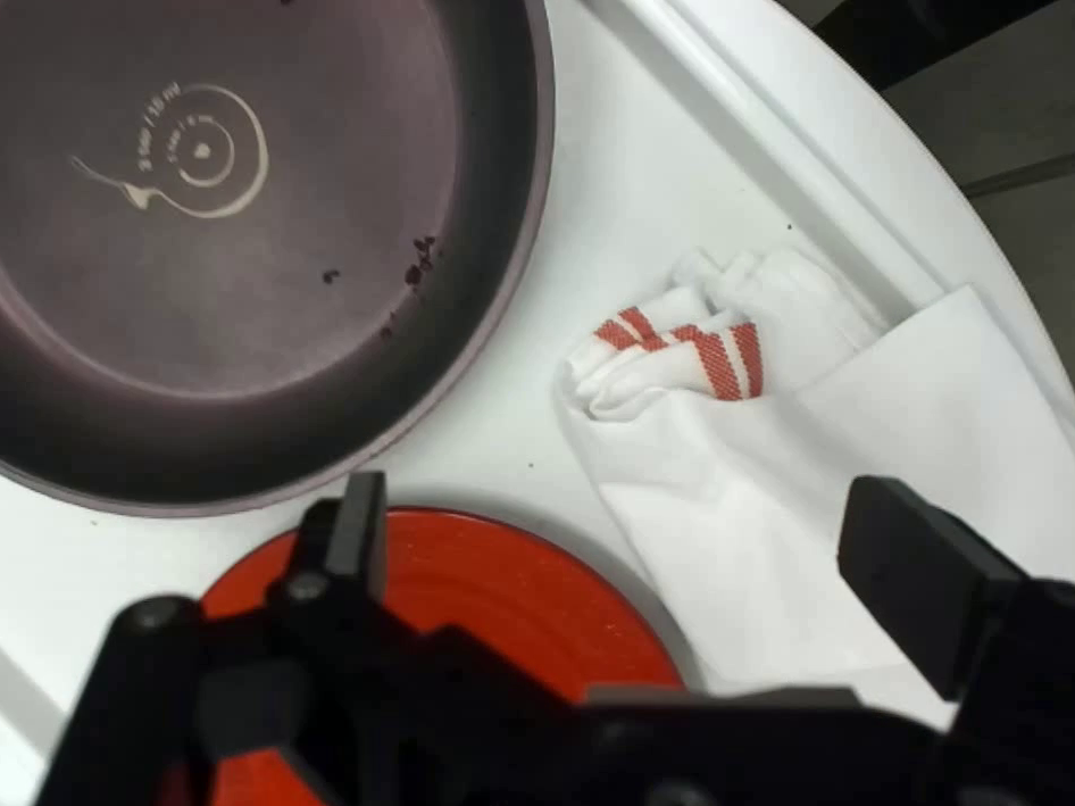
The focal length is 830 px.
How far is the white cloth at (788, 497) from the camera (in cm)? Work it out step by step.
Physical size ≈ 16.7 cm
Endpoints: (649, 577), (1022, 365)
Size in pixels = √((1022 − 649)² + (577 − 365)²) = 429 px
Distance = focal length × physical size ÷ size in pixels = 830 × 16.7 ÷ 429 = 32.3 cm
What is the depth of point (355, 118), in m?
0.374
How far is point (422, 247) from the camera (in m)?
0.373
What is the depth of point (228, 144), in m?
0.384
